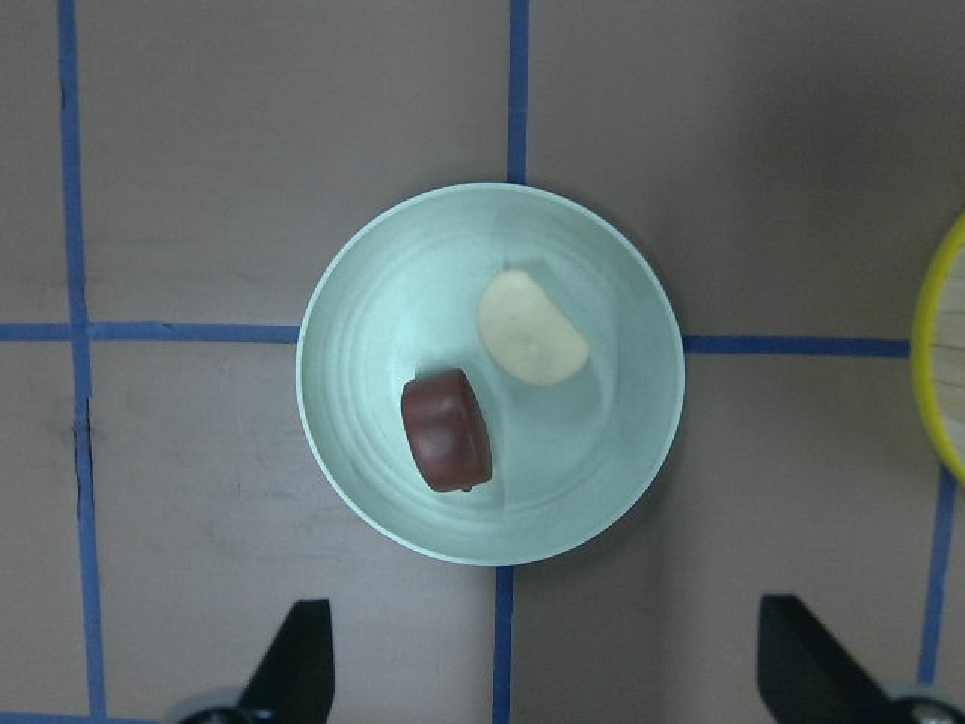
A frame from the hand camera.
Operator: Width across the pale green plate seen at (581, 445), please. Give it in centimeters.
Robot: 20.0 centimeters.
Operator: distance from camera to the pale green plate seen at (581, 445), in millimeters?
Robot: 385 millimeters.
